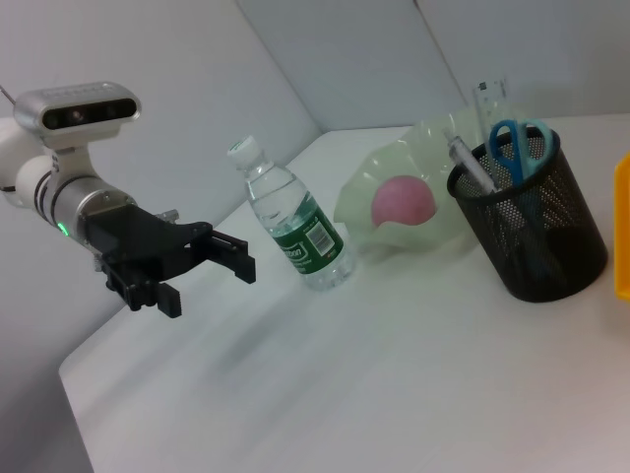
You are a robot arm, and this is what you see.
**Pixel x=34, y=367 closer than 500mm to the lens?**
no

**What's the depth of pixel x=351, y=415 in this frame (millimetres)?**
464mm from the camera.

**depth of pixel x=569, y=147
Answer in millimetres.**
Approximately 592mm.

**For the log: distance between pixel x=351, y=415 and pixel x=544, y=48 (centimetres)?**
I'd say 40.4cm.

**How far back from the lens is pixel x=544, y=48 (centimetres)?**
59.8cm.

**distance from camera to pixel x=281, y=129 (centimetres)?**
106.3cm or so.

